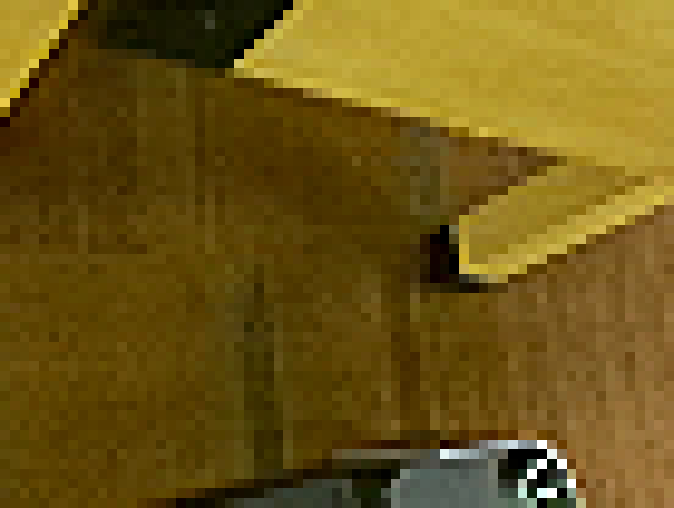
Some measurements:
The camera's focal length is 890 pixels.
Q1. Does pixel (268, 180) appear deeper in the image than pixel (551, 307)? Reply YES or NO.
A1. NO

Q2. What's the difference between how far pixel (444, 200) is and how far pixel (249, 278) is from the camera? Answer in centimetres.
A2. 21.4

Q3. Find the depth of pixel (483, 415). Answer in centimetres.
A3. 122.3

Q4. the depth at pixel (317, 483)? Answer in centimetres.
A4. 80.1

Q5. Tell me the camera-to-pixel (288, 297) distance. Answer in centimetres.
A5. 111.3

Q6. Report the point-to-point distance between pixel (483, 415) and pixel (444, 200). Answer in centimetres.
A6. 31.9

